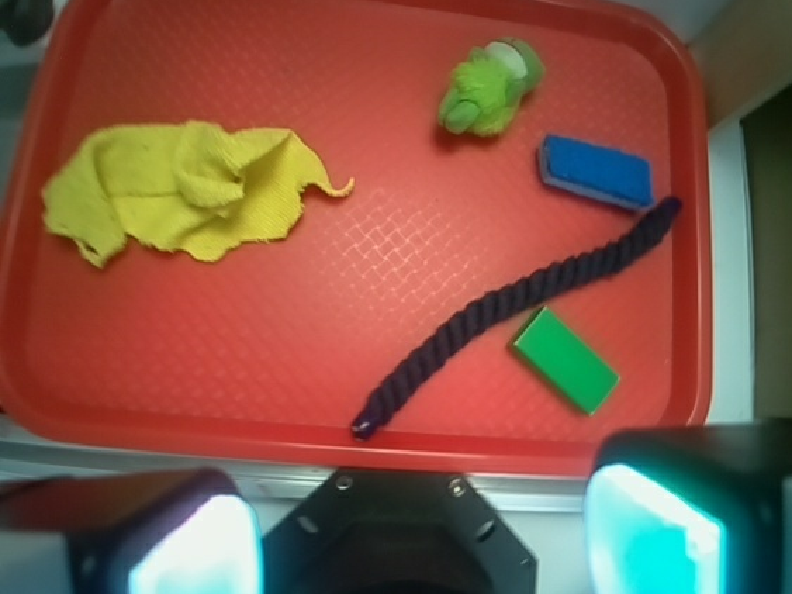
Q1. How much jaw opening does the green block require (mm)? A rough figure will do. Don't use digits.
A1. Thirty-one millimetres

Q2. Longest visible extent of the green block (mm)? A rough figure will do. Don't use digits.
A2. Sixty-three millimetres

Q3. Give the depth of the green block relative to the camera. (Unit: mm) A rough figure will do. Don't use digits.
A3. Two hundred sixty-four millimetres

